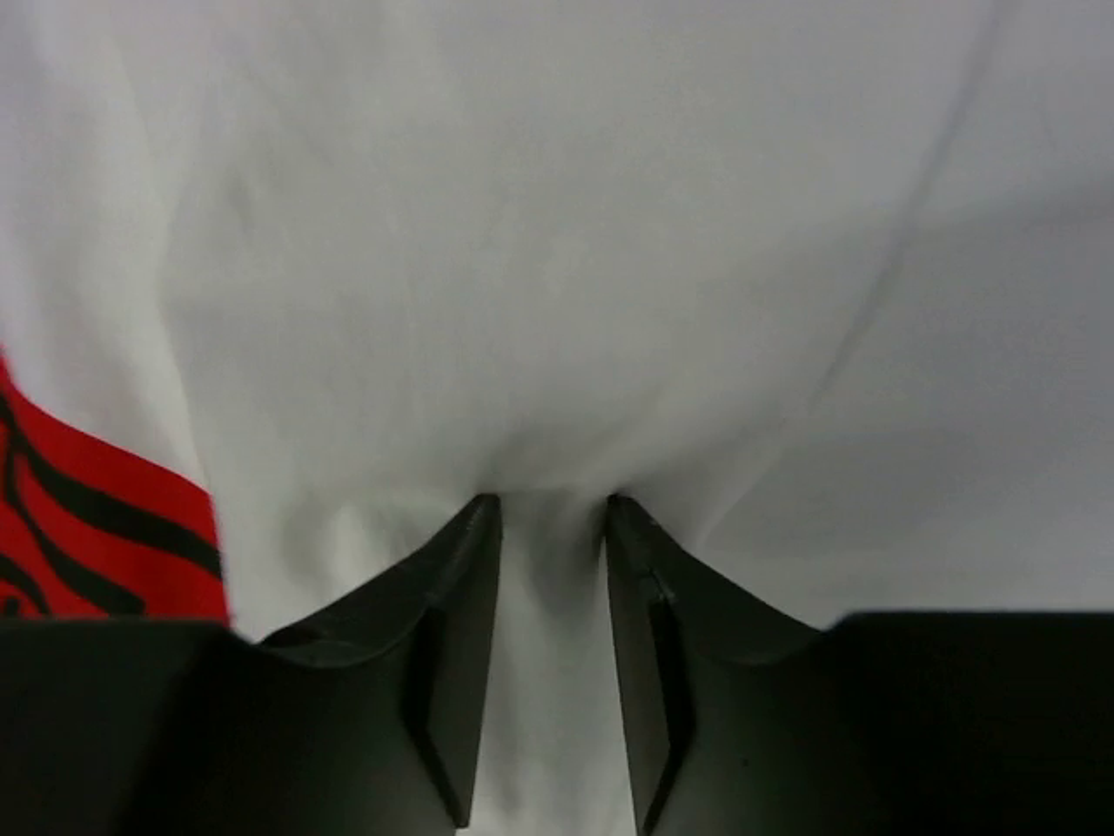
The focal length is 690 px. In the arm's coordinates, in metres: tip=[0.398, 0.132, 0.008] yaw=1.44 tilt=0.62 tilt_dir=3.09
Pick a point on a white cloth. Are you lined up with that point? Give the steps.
White cloth: pixel (756, 265)
Going straight down, the gripper lands at: (551, 511)
Offset right in the image ≈ 0.042 m
Offset up in the image ≈ 0.052 m
Image right, in the arm's axes = (cos(yaw), sin(yaw)) = (cos(1.44), sin(1.44)) = (0.130, 0.991)
Image up, in the arm's axes = (-sin(yaw), cos(yaw)) = (-0.991, 0.130)
Move = offset right · image right + offset up · image up = 0.042 · (0.130, 0.991) + 0.052 · (-0.991, 0.130) = (-0.046, 0.048) m
Target = tip + move = (0.398, 0.132) + (-0.046, 0.048) = (0.352, 0.180) m
Distance to move = √((-0.046)² + 0.048²) = 0.066 m
Lined up (within 0.02 m)? 0.066 ≥ 0.02, so no
